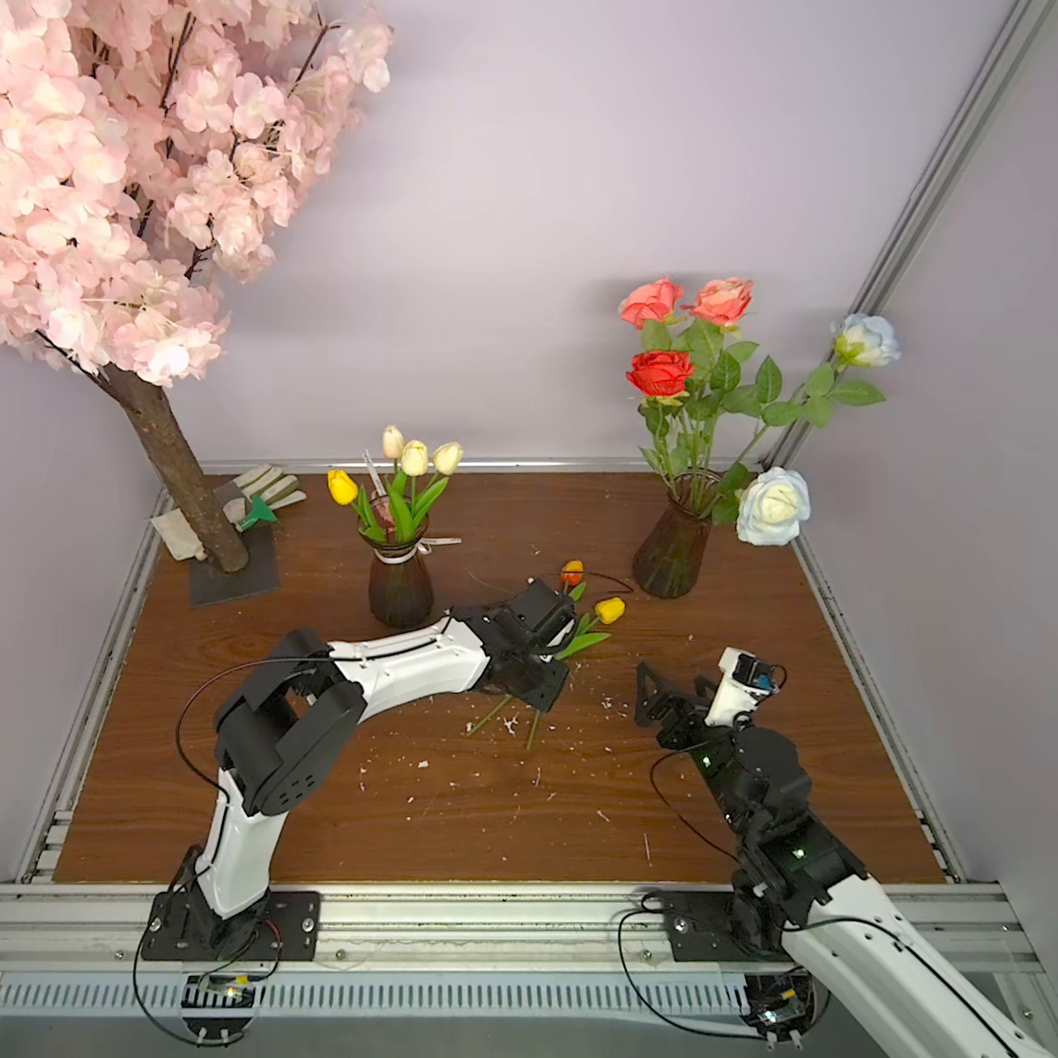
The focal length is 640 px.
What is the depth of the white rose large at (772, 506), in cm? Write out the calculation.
Real span: about 8.9 cm
Opposite edges: (772, 466), (772, 546)
Span in pixels = 546 - 466 = 80 px
Distance from the camera = focal length * real span / span in pixels = 640 * 8.9 / 80 = 71.2 cm
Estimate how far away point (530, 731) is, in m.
0.893
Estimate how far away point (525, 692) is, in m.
0.808
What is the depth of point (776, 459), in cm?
123.4
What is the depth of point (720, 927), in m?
0.739
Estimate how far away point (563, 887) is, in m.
0.774
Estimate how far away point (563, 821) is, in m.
0.825
